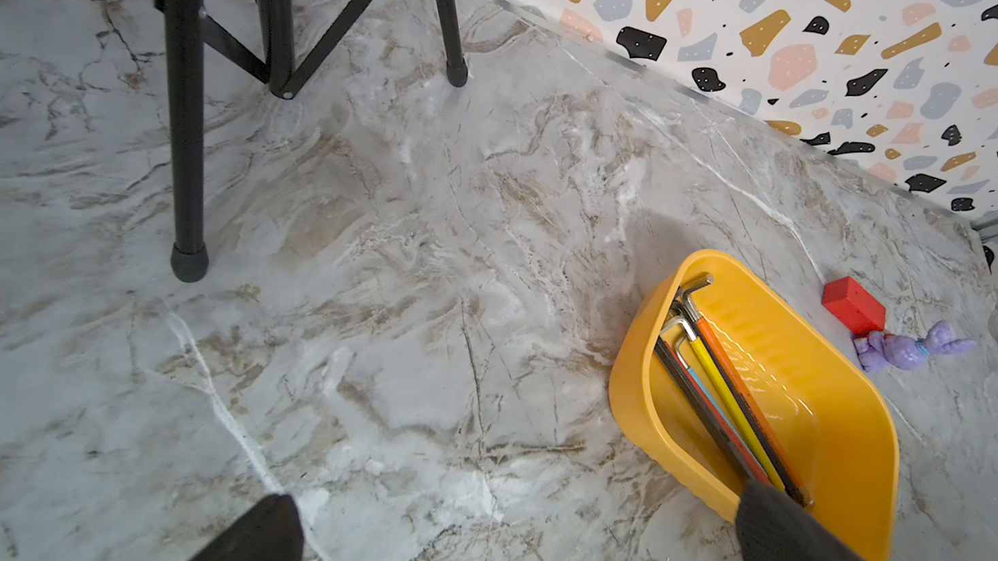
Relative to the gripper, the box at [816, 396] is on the right.
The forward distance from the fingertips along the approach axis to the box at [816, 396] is 10.1 in.
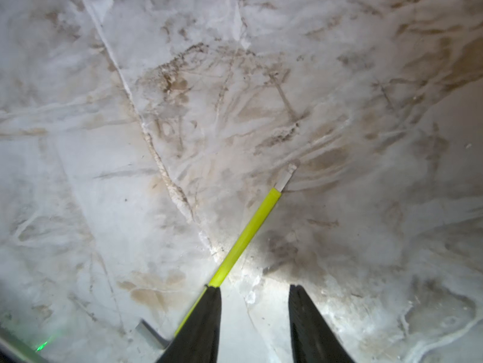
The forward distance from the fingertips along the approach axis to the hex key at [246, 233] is 1.7 in.
